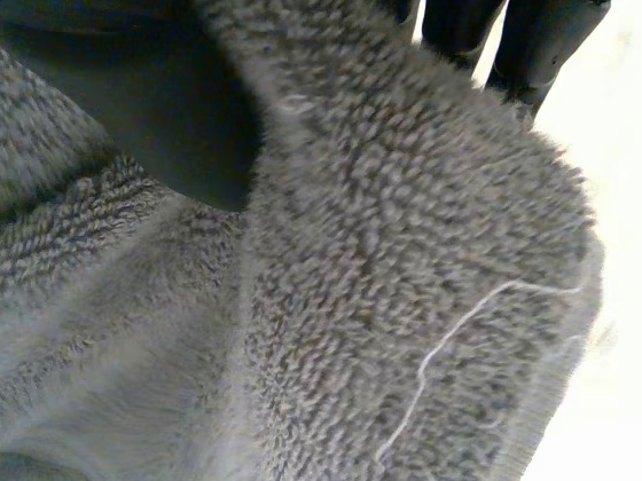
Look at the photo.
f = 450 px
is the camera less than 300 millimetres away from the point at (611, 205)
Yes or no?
No.

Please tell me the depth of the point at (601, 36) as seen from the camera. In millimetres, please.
472 millimetres.

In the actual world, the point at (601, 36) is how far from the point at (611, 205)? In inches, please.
7.1 inches.

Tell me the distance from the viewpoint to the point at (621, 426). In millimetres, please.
465 millimetres.

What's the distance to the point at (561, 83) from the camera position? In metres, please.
0.495 metres.

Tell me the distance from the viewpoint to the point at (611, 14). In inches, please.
18.3 inches.

